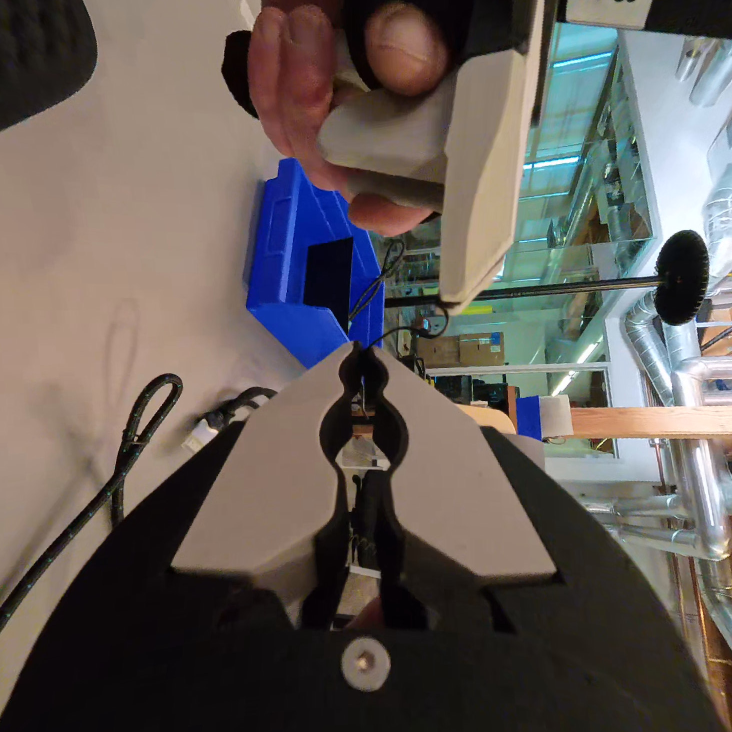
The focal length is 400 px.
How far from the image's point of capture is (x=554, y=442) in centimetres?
462.9

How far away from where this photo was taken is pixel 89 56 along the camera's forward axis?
0.264 m

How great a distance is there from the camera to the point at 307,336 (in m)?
0.504

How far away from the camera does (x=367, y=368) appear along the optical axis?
0.126 m

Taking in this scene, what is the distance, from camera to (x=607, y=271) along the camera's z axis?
4178 millimetres

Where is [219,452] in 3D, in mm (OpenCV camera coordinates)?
(-31, 19, 85)

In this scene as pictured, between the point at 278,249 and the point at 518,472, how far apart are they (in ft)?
1.403

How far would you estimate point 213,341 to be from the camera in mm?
399

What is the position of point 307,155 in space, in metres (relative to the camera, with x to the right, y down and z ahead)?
(-0.023, -0.083, 0.165)

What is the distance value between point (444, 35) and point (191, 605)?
139mm

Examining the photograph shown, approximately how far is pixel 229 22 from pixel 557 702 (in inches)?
24.24

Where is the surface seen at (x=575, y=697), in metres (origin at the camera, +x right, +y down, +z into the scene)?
(0.024, 0.039, 0.045)

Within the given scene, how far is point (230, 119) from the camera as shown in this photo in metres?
0.453

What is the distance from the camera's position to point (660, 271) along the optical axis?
1893mm

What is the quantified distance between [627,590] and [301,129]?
167 millimetres

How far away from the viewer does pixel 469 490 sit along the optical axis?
7.8cm
